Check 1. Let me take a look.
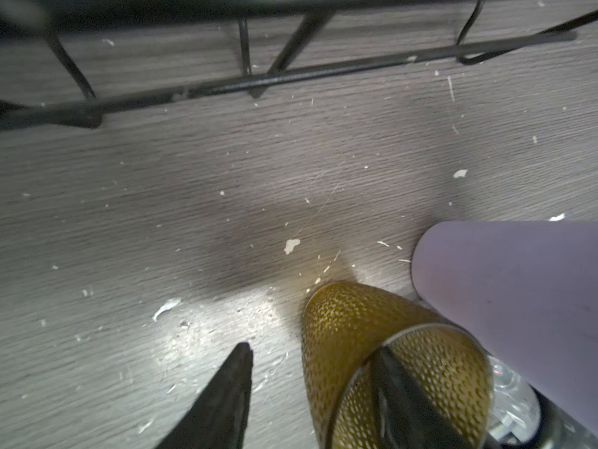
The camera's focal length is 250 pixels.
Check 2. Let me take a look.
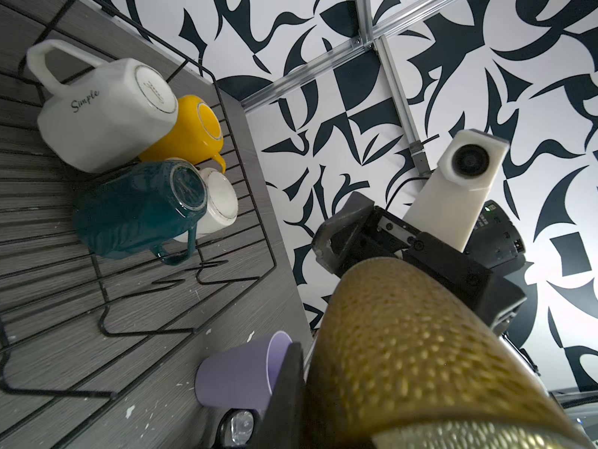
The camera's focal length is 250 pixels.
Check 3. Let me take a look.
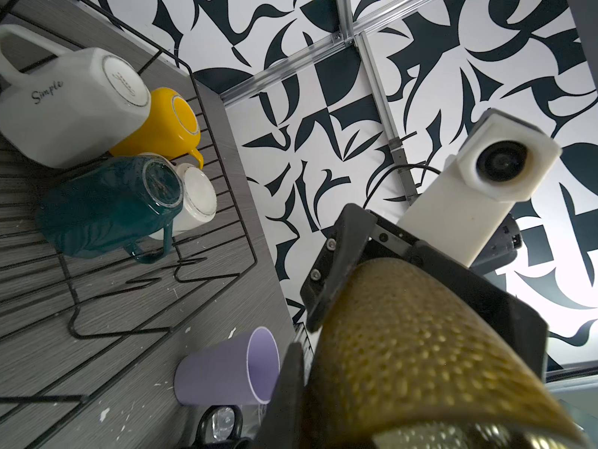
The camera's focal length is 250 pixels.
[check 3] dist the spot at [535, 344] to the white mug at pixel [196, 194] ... 36 centimeters
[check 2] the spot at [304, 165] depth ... 80 centimeters
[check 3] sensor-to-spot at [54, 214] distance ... 24 centimeters
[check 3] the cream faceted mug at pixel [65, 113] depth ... 23 centimeters
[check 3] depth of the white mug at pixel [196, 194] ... 35 centimeters
